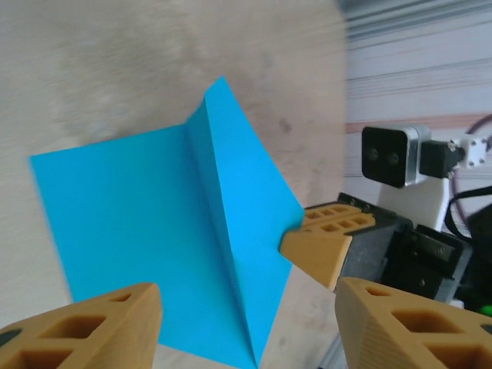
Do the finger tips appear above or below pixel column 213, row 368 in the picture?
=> Above
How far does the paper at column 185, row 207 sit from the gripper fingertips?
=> Around 10 cm
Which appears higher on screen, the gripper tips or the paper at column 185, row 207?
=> The paper at column 185, row 207
